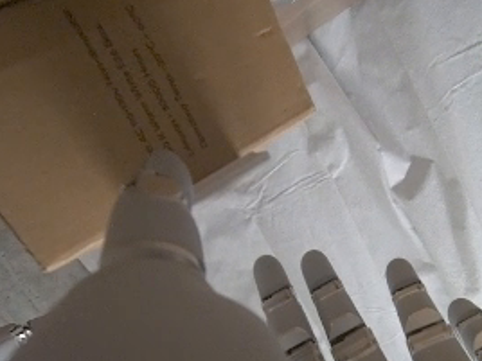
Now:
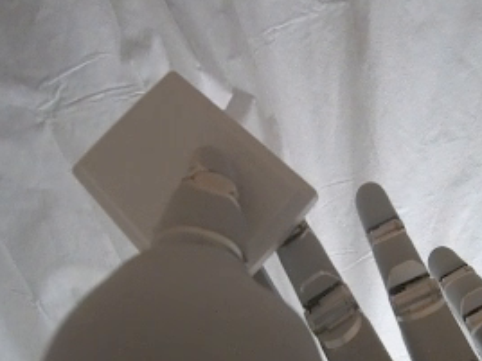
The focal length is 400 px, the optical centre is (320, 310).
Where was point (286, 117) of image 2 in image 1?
[469, 173]
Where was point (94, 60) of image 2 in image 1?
[287, 159]
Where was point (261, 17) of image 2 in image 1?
[439, 83]
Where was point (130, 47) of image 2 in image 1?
[316, 141]
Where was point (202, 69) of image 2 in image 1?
[382, 148]
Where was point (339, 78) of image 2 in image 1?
out of view
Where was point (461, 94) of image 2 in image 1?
out of view
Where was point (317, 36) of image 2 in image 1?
out of view
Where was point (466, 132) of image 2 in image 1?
out of view
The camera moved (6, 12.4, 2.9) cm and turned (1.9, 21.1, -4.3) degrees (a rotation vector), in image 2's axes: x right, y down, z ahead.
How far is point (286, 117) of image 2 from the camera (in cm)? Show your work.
Same point in image 1: (469, 173)
Lens distortion: small, but non-square pixels can throw off triangulation
Depth ≈ 66.1 cm
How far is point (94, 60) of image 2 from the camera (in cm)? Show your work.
Same point in image 1: (287, 159)
Lens distortion: small, but non-square pixels can throw off triangulation
Depth ≈ 63.6 cm
